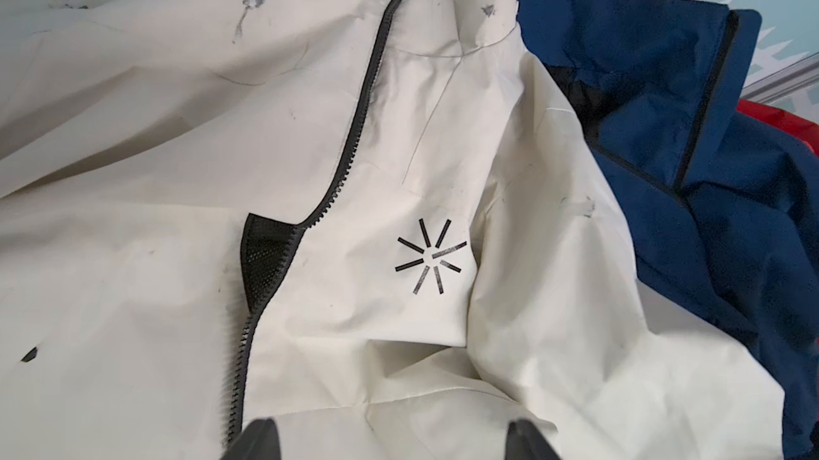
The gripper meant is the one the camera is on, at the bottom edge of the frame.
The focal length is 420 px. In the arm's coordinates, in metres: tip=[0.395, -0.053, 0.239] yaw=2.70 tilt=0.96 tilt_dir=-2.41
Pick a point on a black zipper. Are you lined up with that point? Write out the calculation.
Black zipper: at (731, 20)
Where the gripper would land if lowered straight down: (231, 413)
Offset right in the picture ~ 0.317 m
Offset up in the picture ~ 0.268 m
Picture right, in the arm's axes = (cos(yaw), sin(yaw)) = (cos(2.70), sin(2.70)) = (-0.904, 0.427)
Picture up, in the arm's axes = (-sin(yaw), cos(yaw)) = (-0.427, -0.904)
Move = offset right * picture right + offset up * picture up = 0.317 * (-0.904, 0.427) + 0.268 * (-0.427, -0.904) = (-0.401, -0.107) m
New position = tip + move = (0.395, -0.053) + (-0.401, -0.107) = (-0.006, -0.160) m
Length of the move = sqrt((-0.401)**2 + (-0.107)**2) = 0.415 m
Lined up (within 0.02 m)? 0.415 >= 0.02, so no
